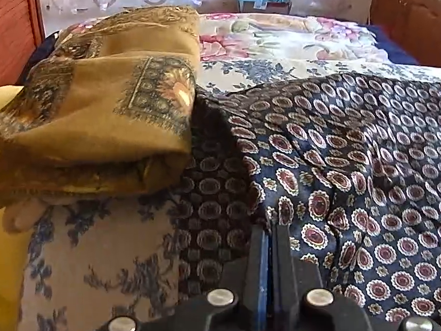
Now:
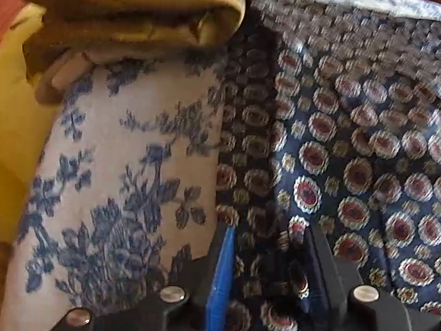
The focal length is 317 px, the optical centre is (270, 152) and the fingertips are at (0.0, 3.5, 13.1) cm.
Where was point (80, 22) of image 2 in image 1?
[29, 169]
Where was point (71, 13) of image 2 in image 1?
[20, 160]
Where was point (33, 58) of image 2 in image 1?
out of view
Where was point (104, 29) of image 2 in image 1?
[53, 180]
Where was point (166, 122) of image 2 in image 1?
[126, 279]
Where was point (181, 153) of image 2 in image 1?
[144, 314]
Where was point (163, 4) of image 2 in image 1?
[106, 157]
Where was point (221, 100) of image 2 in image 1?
[175, 250]
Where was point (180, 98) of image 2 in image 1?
[136, 252]
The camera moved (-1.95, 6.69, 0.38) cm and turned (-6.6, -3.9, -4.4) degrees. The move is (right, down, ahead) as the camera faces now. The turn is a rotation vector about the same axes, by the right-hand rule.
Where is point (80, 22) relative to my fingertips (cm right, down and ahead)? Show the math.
Same point in image 1: (29, 169)
Lens distortion: too large to triangulate
Depth by eye: about 17.2 cm
Right of the camera: about -12.8 cm
Down from the camera: about -8.7 cm
Offset = (right, down, depth) - fingertips = (-12.8, -8.7, 17.2) - (0.0, 3.5, 13.1) = (-12.8, -12.2, 4.1) cm
Between the fingers? no
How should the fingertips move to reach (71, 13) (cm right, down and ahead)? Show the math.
Same point in image 1: (20, 160)
Lens distortion: too large to triangulate
Depth by eye: about 16.8 cm
Right of the camera: about -13.4 cm
Down from the camera: about -9.4 cm
Offset = (right, down, depth) - fingertips = (-13.4, -9.4, 16.8) - (0.0, 3.5, 13.1) = (-13.4, -12.9, 3.7) cm
Between the fingers? no
